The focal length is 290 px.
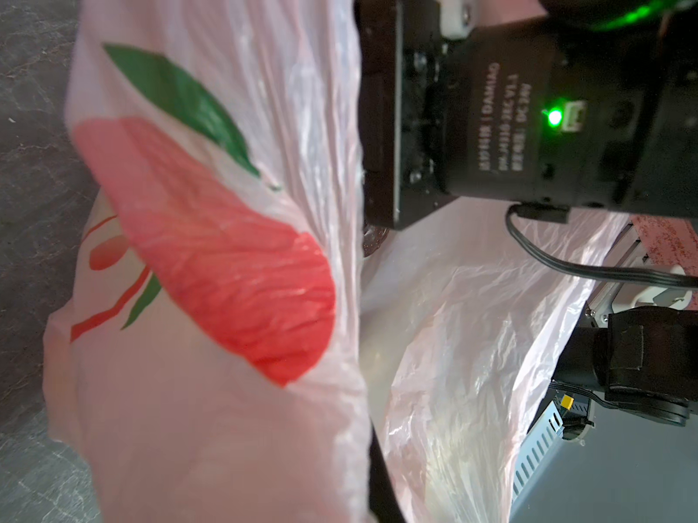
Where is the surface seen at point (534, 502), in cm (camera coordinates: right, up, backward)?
(20.6, -25.1, -32.5)

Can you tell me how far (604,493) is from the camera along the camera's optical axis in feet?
1.218

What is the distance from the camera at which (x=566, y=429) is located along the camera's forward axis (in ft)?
1.190

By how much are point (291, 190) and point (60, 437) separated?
9.55 inches

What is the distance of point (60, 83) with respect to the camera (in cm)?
21.7

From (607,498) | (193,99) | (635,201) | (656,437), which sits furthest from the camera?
(656,437)

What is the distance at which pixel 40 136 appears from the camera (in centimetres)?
20.8

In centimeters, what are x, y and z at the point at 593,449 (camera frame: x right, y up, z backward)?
(31.6, -22.6, -37.5)

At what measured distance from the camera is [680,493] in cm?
43.2

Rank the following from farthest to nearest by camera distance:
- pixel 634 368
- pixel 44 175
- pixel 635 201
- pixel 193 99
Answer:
pixel 634 368 > pixel 44 175 > pixel 635 201 > pixel 193 99

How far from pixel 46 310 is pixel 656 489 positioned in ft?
2.373

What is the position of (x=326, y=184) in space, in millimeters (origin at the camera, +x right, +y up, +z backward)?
(-4, 14, -56)

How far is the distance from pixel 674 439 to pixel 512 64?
0.662 metres

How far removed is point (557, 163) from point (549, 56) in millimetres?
26

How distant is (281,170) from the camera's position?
0.177ft

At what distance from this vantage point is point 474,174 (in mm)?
92

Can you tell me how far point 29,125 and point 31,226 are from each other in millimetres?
68

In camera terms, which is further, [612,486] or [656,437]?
[656,437]

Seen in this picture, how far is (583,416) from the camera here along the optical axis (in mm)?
377

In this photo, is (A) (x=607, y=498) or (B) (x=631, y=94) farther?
(A) (x=607, y=498)

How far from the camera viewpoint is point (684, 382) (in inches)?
8.49

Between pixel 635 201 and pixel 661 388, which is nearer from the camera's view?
pixel 635 201

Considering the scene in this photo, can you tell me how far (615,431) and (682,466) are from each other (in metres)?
0.171
